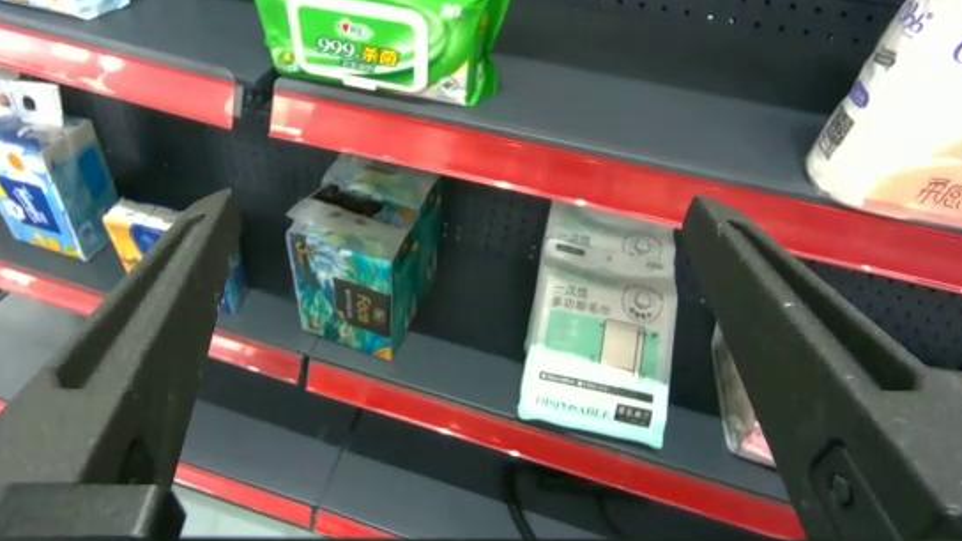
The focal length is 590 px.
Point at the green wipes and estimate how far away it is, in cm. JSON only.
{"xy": [375, 15], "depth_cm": 42.4}
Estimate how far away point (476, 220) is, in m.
0.862
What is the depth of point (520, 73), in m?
0.527
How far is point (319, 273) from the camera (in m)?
0.663
